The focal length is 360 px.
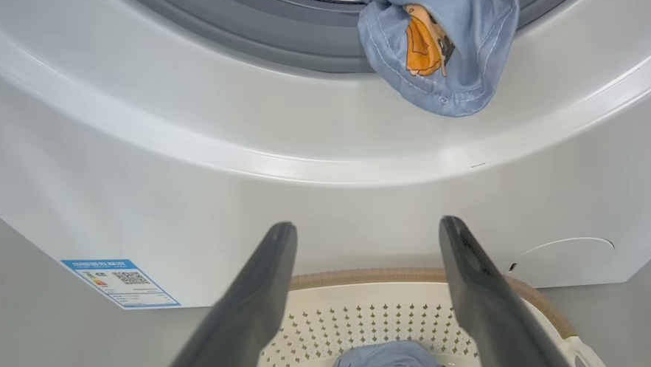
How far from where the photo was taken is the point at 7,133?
0.231 m

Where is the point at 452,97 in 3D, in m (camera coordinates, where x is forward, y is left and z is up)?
(0.177, -0.065, 0.044)

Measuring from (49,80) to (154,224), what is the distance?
0.412 ft

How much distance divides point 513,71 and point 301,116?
0.134 metres

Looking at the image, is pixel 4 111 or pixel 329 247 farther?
pixel 329 247

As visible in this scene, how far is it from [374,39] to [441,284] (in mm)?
212

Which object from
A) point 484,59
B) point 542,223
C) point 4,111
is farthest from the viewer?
point 542,223

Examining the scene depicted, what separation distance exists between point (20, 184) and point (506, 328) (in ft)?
1.028

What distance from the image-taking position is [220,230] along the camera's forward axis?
30.8 cm

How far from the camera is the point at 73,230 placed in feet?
1.022

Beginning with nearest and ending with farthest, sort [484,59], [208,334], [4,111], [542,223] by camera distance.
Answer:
[208,334] → [484,59] → [4,111] → [542,223]

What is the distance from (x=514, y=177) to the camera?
0.245 m

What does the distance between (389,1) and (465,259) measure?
0.161 m

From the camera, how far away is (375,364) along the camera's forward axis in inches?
13.91

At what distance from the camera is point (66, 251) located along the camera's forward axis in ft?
1.110

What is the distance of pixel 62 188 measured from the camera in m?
0.270

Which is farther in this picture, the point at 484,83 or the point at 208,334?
the point at 484,83

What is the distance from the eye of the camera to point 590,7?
0.168m

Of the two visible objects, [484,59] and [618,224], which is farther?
[618,224]

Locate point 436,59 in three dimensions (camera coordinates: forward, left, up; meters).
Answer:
(0.169, -0.054, 0.060)

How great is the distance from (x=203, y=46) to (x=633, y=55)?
245 millimetres

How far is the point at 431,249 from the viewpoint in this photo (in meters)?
0.330

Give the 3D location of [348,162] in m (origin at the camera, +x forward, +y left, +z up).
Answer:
(0.261, -0.016, 0.015)
